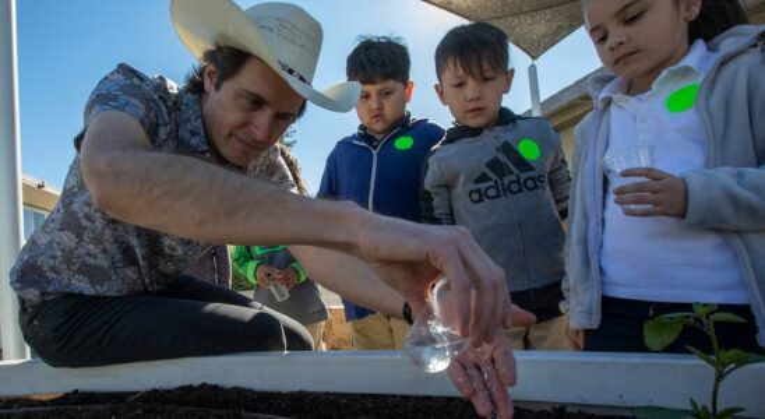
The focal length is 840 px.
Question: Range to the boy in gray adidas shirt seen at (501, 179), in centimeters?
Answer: 169.3 centimeters

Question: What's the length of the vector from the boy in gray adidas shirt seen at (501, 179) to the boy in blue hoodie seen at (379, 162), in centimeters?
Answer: 37.5 centimeters

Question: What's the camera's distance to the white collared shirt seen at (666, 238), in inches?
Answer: 50.5 inches

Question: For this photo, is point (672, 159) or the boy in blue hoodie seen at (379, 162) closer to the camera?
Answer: point (672, 159)

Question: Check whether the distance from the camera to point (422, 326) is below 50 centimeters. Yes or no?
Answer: no

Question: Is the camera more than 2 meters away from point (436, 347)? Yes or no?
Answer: no

